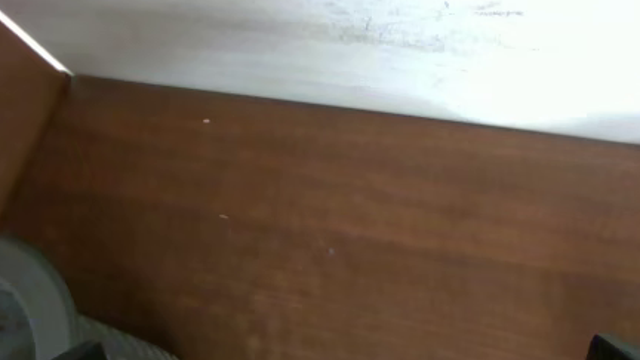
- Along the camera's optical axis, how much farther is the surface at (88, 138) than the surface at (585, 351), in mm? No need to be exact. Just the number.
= 201
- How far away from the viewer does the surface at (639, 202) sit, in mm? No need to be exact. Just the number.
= 470
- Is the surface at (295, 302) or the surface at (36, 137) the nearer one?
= surface at (295, 302)
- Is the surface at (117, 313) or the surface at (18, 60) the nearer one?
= surface at (117, 313)
